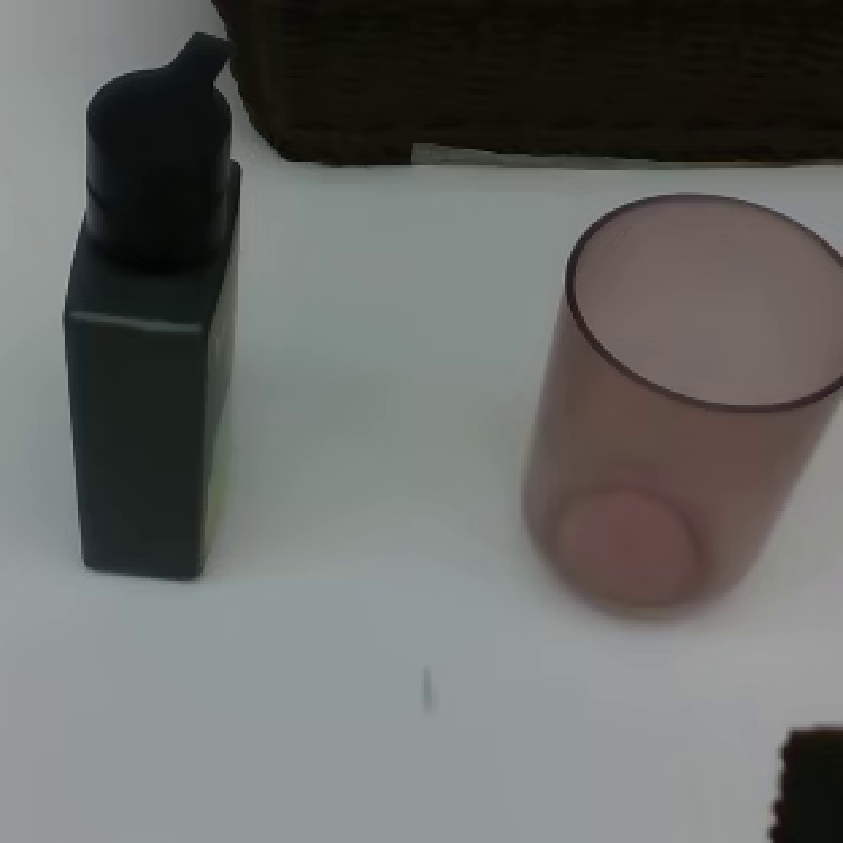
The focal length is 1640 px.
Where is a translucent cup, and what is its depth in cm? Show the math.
Position in the image: (714, 328)
Opposite edges: (567, 583), (769, 213)
Span in pixels = √((769 − 567)² + (583 − 213)²) = 422 px
Physical span ≈ 10.8 cm
Distance from the camera = focal length × physical span ÷ span in pixels = 1640 × 10.8 ÷ 422 = 42.0 cm
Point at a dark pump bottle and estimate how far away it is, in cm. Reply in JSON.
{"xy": [149, 306], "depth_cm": 36.6}
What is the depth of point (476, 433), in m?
0.477
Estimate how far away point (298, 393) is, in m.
0.485
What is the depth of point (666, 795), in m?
0.404
